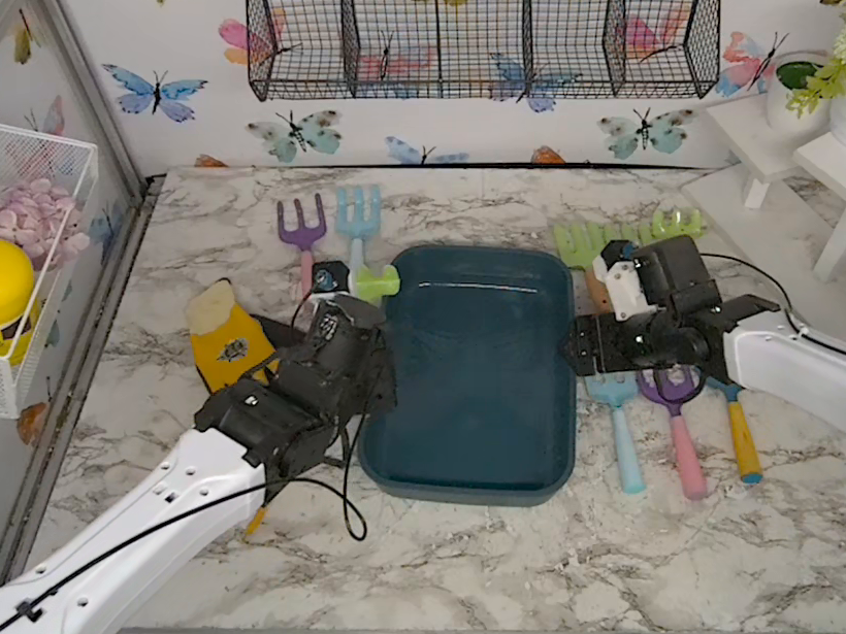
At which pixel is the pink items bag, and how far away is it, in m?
(40, 215), 0.704 m
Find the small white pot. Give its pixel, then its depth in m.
(793, 65), 1.063 m
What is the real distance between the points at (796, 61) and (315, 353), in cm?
80.1
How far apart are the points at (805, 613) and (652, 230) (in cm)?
54.5
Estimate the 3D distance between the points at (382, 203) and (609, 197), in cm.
35.7
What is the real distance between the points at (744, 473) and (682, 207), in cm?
43.6
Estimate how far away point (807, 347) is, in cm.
60.9
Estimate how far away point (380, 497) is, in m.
0.906
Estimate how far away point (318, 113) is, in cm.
120.7
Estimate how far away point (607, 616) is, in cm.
82.9
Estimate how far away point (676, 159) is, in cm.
126.1
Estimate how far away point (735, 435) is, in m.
0.946
